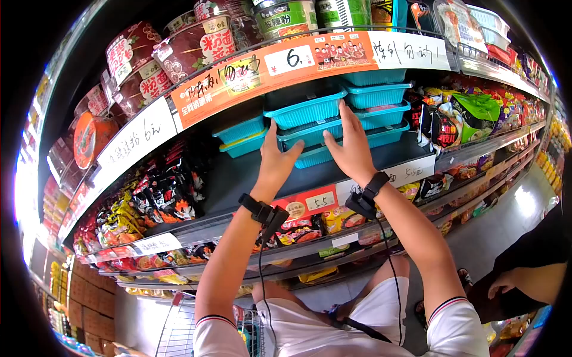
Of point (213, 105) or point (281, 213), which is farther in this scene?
point (281, 213)

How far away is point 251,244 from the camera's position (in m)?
0.317

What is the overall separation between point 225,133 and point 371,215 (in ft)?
1.549

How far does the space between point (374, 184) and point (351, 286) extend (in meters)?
0.964

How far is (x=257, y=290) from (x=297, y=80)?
2.516 feet

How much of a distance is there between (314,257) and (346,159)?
57.9 cm

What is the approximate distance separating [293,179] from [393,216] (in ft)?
0.879

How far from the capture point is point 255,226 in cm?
31.6

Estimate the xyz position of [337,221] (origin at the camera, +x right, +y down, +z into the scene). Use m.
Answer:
(0.121, 0.090, 0.554)

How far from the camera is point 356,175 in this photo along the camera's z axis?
342 mm

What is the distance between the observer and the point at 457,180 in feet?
1.804

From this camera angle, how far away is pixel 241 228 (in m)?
0.293

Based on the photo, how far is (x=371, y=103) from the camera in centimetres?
37.7

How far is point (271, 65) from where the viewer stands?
193 mm

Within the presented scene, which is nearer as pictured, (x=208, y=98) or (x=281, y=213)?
(x=208, y=98)

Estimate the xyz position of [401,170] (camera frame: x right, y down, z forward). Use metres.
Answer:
(0.256, -0.053, 0.405)

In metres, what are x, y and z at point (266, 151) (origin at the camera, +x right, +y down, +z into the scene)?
(-0.061, -0.078, 0.343)

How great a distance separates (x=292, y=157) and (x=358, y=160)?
12.6cm

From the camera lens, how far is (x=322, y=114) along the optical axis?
372 mm

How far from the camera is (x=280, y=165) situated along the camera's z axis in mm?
328
